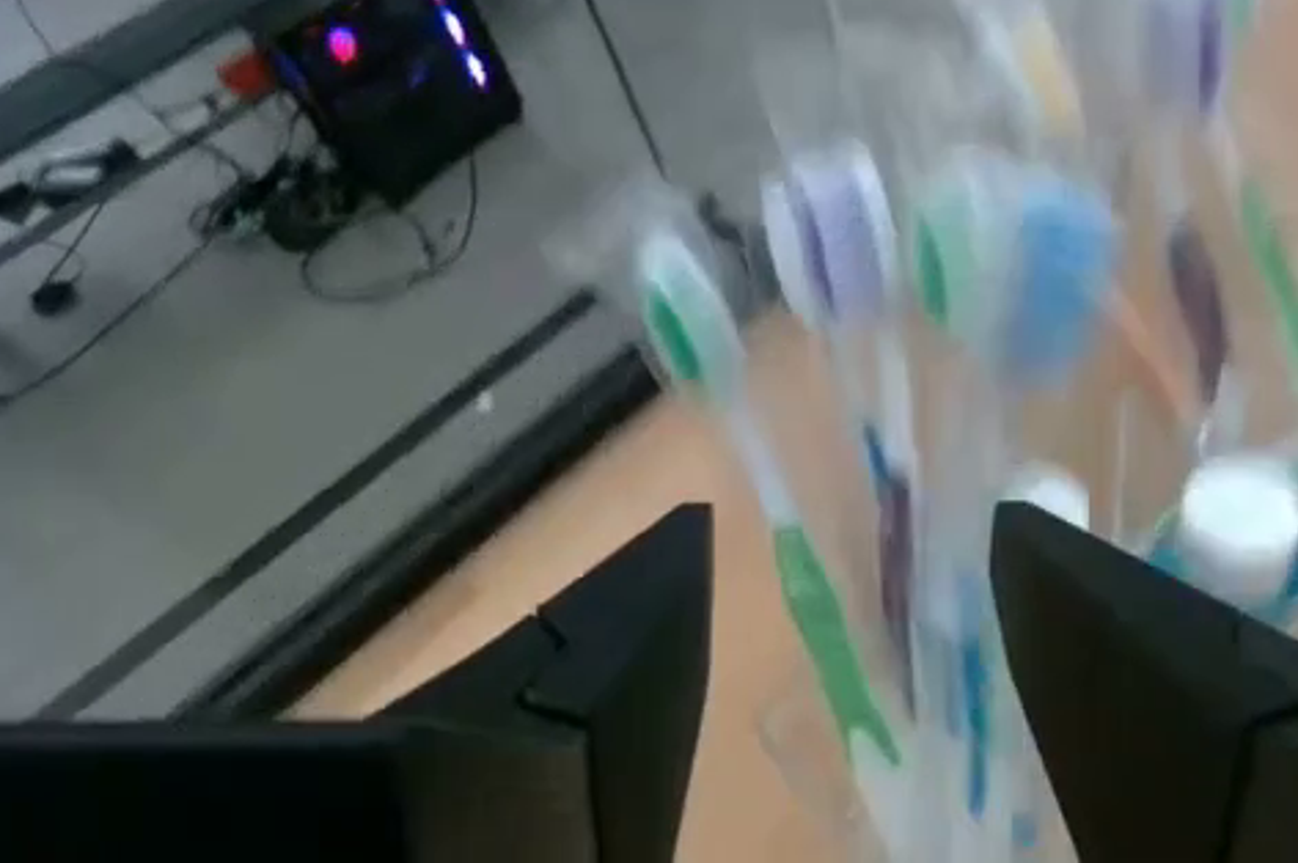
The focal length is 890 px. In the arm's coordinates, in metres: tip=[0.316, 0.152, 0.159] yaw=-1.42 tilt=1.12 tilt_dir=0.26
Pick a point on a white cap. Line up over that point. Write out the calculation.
White cap: pixel (1238, 534)
Spot straight below the gripper: below the picture
Gap right in the picture ≈ 0.068 m
Gap up in the picture ≈ 0.036 m
Picture right, in the arm's axes = (cos(yaw), sin(yaw)) = (cos(-1.42), sin(-1.42)) = (0.150, -0.989)
Picture up, in the arm's axes = (-sin(yaw), cos(yaw)) = (0.989, 0.150)
Move = gap right * picture right + gap up * picture up = 0.068 * (0.150, -0.989) + 0.036 * (0.989, 0.150) = (0.046, -0.062) m
Goal = tip + move = (0.316, 0.152) + (0.046, -0.062) = (0.362, 0.090) m
Length of the move = sqrt(0.046^2 + (-0.062)^2) = 0.077 m
Already lined up (within 0.02 m)? 0.077 >= 0.02, so no
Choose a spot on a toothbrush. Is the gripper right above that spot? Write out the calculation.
Toothbrush: pixel (688, 317)
Spot straight below the gripper: below the picture
Gap right in the picture ≈ -0.027 m
Gap up in the picture ≈ 0.057 m
Picture right, in the arm's axes = (cos(yaw), sin(yaw)) = (cos(-1.42), sin(-1.42)) = (0.150, -0.989)
Picture up, in the arm's axes = (-sin(yaw), cos(yaw)) = (0.989, 0.150)
Move = gap right * picture right + gap up * picture up = -0.027 * (0.150, -0.989) + 0.057 * (0.989, 0.150) = (0.052, 0.035) m
Goal = tip + move = (0.316, 0.152) + (0.052, 0.035) = (0.368, 0.187) m
Length of the move = sqrt(0.052^2 + 0.035^2) = 0.063 m
Lined up (within 0.02 m)? 0.063 >= 0.02, so no
